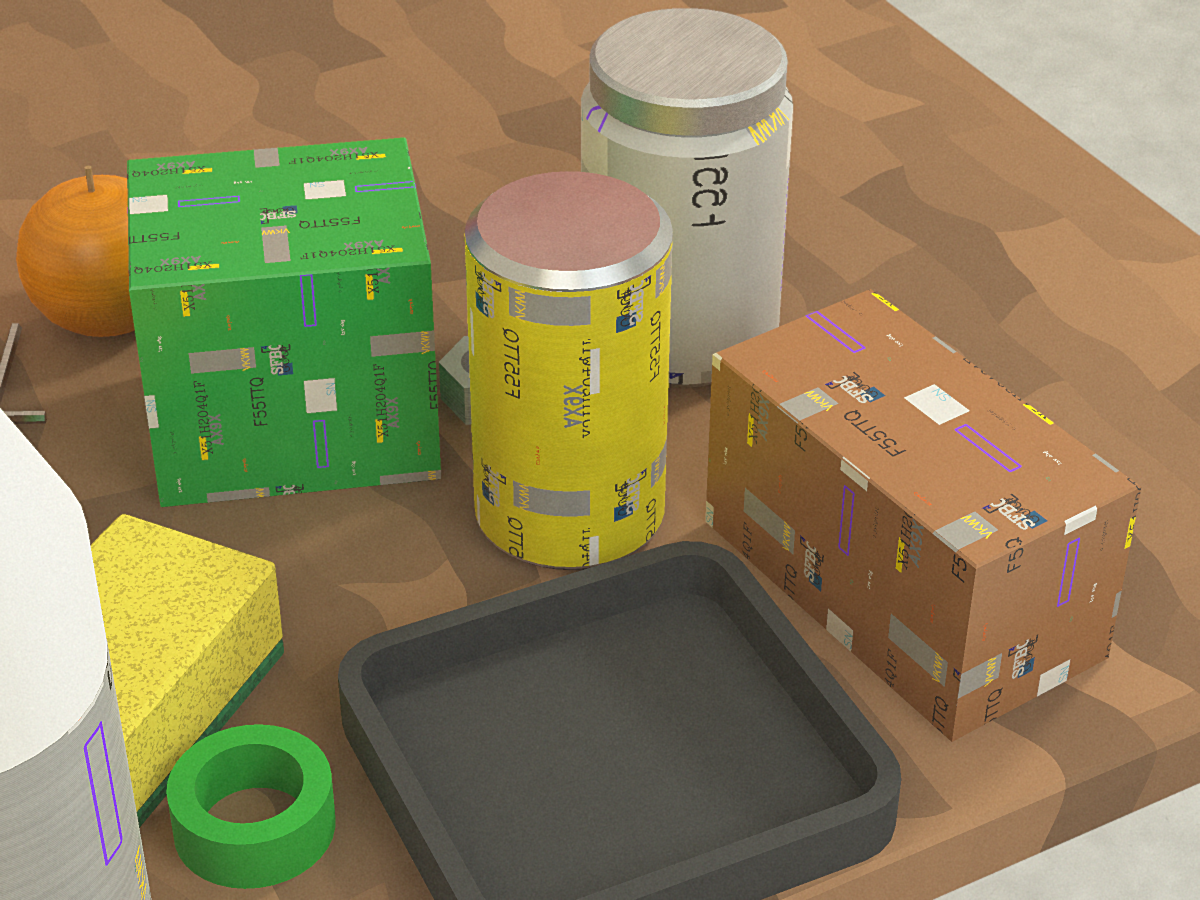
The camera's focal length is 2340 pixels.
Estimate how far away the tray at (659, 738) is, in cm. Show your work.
Physical size ≈ 14.3 cm
Opposite edges: (392, 821), (838, 683)
Apparent size = √((838 - 392)² + (821 - 683)²) = 467 px
Depth = focal length · physical size / apparent size = 2340 · 14.3 / 467 = 71.7 cm
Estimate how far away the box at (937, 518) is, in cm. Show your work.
Physical size ≈ 15.5 cm
Opposite edges: (741, 342), (1099, 662)
Apparent size = √((1099 - 741)² + (662 - 342)²) = 480 px
Depth = focal length · physical size / apparent size = 2340 · 15.5 / 480 = 75.6 cm
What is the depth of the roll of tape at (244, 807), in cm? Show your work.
Physical size ≈ 4.7 cm
Opposite edges: (171, 819), (332, 793)
Apparent size = √((332 - 171)² + (819 - 793)²) = 163 px
Depth = focal length · physical size / apparent size = 2340 · 4.7 / 163 = 67.5 cm
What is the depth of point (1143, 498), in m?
0.82
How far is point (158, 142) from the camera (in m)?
1.01
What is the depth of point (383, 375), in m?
0.80
